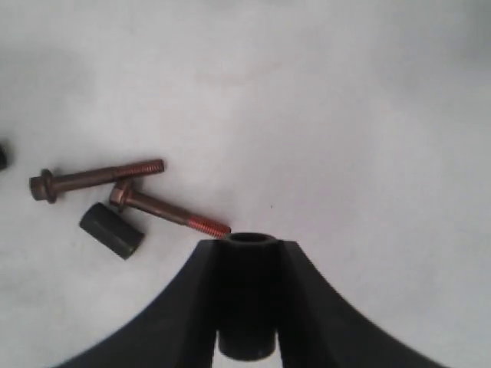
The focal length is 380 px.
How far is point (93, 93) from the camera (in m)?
0.221
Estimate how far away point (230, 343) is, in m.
0.102
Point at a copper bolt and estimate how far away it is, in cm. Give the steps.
Position in the image: (123, 197)
Edges: (113, 189), (212, 236)
Apparent size = sqrt((212 - 113)**2 + (236 - 189)**2) = 110 px
True size ~ 6.1 cm
Depth = focal length * true size / apparent size = 380 * 6.1 / 110 = 21.1 cm
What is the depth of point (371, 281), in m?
0.236
